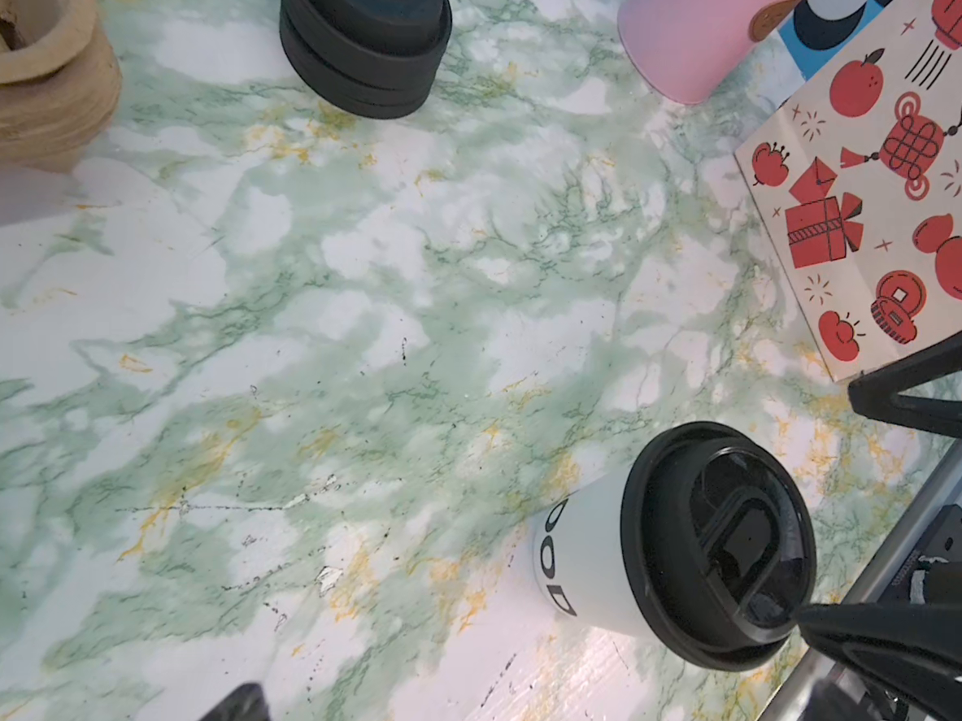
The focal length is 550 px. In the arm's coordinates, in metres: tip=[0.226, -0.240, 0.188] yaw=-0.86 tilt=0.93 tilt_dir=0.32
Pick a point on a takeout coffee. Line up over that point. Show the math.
Takeout coffee: pixel (585, 557)
Where the gripper would land: (345, 659)
Offset right in the picture ≈ 0.083 m
Offset up in the picture ≈ 0.038 m
Picture right, in the arm's axes = (cos(yaw), sin(yaw)) = (cos(-0.86), sin(-0.86)) = (0.652, -0.758)
Picture up, in the arm's axes = (-sin(yaw), cos(yaw)) = (0.758, 0.652)
Move = offset right × picture right + offset up × picture up = 0.083 × (0.652, -0.758) + 0.038 × (0.758, 0.652) = (0.083, -0.038) m
Goal = tip + move = (0.226, -0.240) + (0.083, -0.038) = (0.309, -0.278) m
Distance to move = √(0.083² + (-0.038)²) = 0.091 m
Lined up before moving (within 0.02 m)? 0.091 ≥ 0.02, so no
